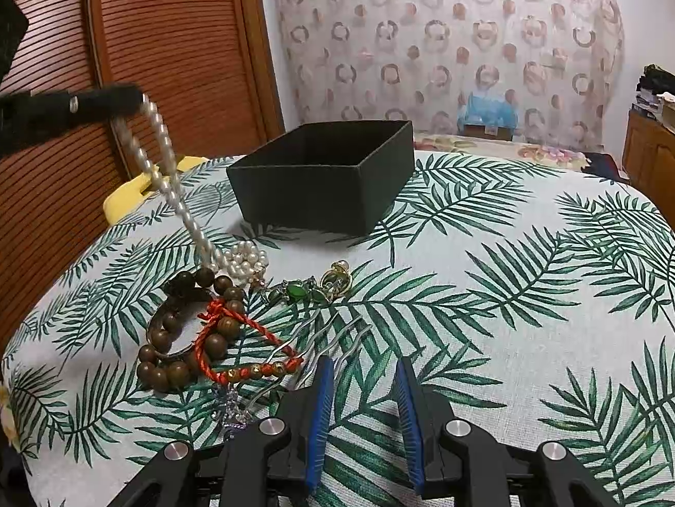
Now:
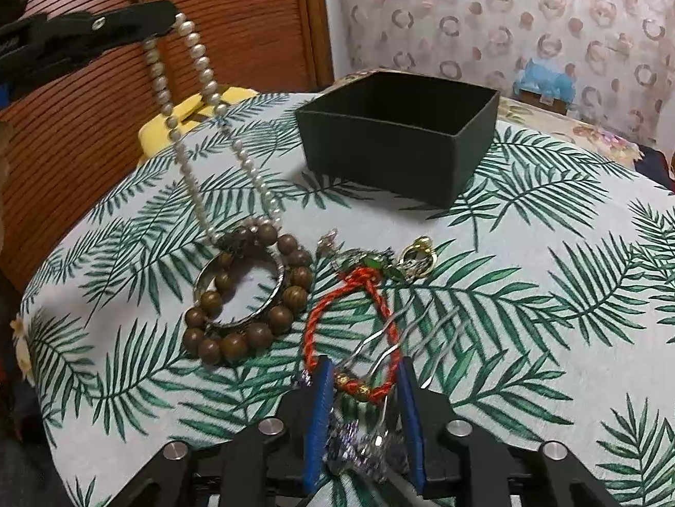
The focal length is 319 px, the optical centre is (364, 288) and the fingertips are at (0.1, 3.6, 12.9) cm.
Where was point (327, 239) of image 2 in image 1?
[256, 275]
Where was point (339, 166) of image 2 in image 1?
[269, 213]
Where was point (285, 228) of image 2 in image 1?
[221, 271]
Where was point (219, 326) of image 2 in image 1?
[167, 358]
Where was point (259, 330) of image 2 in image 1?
[199, 357]
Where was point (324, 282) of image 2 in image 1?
[255, 312]
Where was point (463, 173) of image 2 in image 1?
[379, 201]
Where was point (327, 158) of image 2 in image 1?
[258, 208]
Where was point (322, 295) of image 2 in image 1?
[253, 323]
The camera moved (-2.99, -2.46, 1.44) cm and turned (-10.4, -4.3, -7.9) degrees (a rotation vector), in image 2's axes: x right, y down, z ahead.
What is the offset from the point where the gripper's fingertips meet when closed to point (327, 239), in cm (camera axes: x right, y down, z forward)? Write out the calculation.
Match in image 1: (256, 275)
Lens distortion: too large to triangulate
Depth by eye ≈ 18.6 cm
Right of the camera = (x − centre x) × depth ÷ focal length = (327 − 364) × 18.6 ÷ 319 = -2.2 cm
Down from the camera = (y − centre y) × depth ÷ focal length = (239 − 288) × 18.6 ÷ 319 = -2.9 cm
Offset = (right, down, depth) − fingertips = (-2.2, -2.9, 18.6) − (0.1, 3.6, 12.9) = (-2.3, -6.5, 5.7) cm
Is that point where the fingertips would close? no
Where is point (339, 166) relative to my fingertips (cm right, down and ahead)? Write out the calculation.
Match in image 1: (269, 213)
Lens distortion: too large to triangulate
Depth by eye ≈ 23.0 cm
Right of the camera ≈ -1.9 cm
Down from the camera ≈ -9.4 cm
Offset = (right, down, depth) − fingertips = (-1.9, -9.4, 23.0) − (0.1, 3.6, 12.9) = (-2.0, -13.0, 10.1) cm
Is that point where the fingertips would close? no
